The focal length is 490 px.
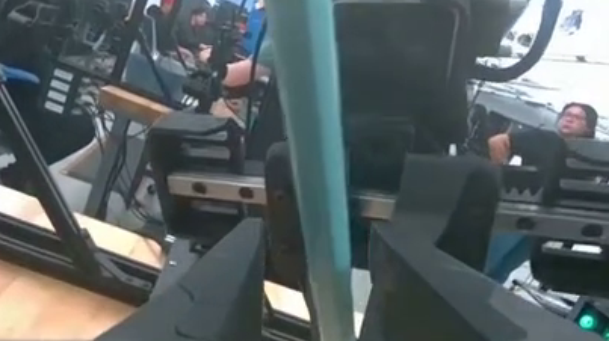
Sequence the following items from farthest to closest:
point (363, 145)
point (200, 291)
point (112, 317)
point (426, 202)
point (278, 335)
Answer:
point (278, 335) → point (112, 317) → point (363, 145) → point (426, 202) → point (200, 291)

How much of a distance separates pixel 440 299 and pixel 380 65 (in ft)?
0.401

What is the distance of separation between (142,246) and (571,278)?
625 millimetres

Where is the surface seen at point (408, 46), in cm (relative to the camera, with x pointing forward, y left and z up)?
(17.5, -3.6, 4.4)

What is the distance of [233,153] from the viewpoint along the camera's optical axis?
200 millimetres

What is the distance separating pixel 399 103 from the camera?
19.0 centimetres

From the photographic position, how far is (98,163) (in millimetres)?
2051

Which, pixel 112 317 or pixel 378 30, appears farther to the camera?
pixel 112 317

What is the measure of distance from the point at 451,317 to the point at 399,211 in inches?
3.52

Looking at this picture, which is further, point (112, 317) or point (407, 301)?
point (112, 317)

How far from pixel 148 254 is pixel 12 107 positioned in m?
0.276

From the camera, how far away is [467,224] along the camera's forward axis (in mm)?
164

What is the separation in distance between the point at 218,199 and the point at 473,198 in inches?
4.04

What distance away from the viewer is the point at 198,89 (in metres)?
1.914

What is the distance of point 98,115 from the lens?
6.315ft

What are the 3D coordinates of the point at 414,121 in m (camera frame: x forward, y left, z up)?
(0.190, -0.041, 0.019)

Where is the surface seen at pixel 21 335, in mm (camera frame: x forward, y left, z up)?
(452, 273, -160)

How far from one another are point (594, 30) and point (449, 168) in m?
5.075

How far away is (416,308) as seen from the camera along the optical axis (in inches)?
3.26

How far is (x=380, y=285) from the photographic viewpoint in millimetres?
98

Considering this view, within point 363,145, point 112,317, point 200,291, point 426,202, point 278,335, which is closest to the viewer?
point 200,291

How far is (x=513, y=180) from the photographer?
7.05 inches
